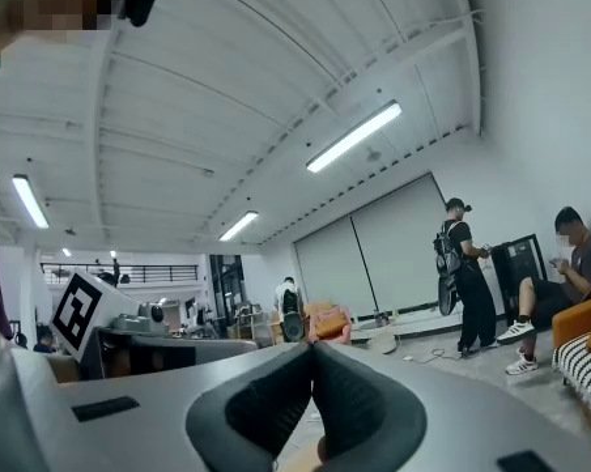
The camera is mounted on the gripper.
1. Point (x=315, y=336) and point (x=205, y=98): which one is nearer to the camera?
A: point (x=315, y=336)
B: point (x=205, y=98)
B
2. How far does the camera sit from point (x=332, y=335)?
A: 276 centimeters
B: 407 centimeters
A
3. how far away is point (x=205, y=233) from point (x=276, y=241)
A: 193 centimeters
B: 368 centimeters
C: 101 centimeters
A
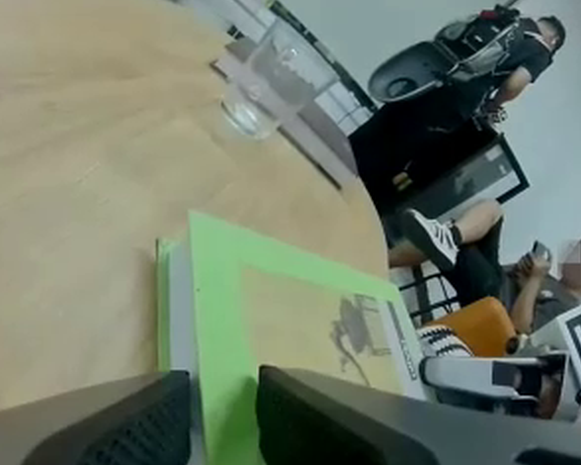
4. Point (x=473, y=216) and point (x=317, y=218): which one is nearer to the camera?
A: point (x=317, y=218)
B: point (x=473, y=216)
A
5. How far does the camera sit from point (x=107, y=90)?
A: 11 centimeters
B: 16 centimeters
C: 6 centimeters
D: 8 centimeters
B
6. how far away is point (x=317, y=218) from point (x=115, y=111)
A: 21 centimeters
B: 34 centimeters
A
